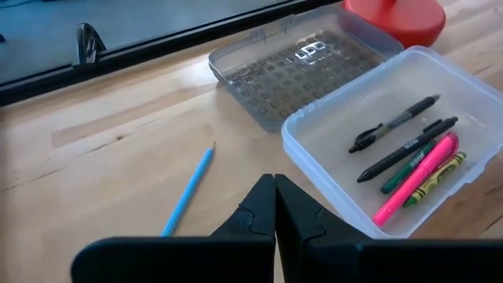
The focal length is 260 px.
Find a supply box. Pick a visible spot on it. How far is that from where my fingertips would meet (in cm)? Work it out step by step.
Where the fingertips would meet: pixel (276, 188), depth ≈ 11.0 cm
Supply box: pixel (334, 128), depth ≈ 27.5 cm
Forward = object depth − fingertip depth = 27.5 − 11.0 = 16.5 cm
Right of the fingertips ≈ 7.8 cm
Down from the fingertips ≈ -3.6 cm
Distance = √(forward² + right² + down²) = √(16.5² + 7.8² + (-3.6)²) = 18.6 cm
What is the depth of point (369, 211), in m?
0.223
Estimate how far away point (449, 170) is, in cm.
23.7
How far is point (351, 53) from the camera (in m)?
0.348
